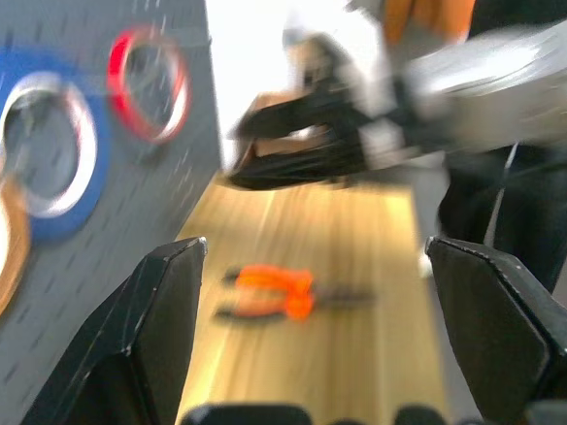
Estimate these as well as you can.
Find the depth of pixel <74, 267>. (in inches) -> 10.7 inches
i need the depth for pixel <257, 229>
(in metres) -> 0.470 metres
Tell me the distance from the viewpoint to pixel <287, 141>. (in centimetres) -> 24.8 centimetres
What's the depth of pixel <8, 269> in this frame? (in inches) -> 7.9 inches
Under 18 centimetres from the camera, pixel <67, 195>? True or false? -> false
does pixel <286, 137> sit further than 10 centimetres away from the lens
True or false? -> true
